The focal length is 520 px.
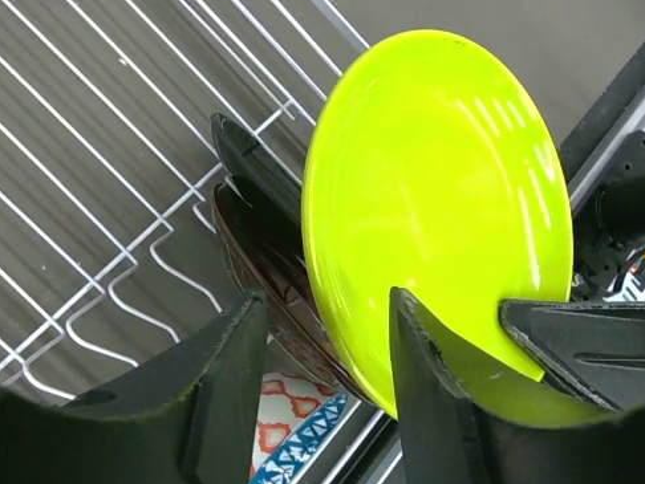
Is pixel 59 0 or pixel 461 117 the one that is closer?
pixel 461 117

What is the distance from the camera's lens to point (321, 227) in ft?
0.496

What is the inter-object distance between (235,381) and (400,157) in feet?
0.389

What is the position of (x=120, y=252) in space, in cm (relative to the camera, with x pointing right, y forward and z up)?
(-13.9, 35.5, -0.7)

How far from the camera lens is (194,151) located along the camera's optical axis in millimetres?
381

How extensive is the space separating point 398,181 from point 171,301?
22.2 centimetres

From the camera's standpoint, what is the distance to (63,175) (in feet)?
1.144

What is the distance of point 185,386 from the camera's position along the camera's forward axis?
0.080 m

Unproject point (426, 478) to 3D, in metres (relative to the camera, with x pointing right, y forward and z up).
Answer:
(0.019, 0.094, -0.043)

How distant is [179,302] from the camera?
0.363 metres

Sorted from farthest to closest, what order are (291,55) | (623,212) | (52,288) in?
(623,212), (291,55), (52,288)

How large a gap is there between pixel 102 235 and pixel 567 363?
0.292 metres

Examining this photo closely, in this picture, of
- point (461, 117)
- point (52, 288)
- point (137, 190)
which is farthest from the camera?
point (137, 190)

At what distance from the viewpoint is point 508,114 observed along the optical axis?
22.1 cm

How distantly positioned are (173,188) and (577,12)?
454 mm

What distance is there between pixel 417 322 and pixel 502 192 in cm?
13.5

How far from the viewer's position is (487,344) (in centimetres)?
21.9

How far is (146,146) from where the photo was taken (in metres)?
0.370

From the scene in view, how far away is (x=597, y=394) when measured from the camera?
0.693 ft

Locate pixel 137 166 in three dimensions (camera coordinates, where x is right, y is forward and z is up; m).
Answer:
(-0.131, 0.366, 0.054)

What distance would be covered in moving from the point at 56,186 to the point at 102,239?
1.84 inches

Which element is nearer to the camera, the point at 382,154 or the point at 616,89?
the point at 382,154

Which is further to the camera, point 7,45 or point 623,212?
point 623,212
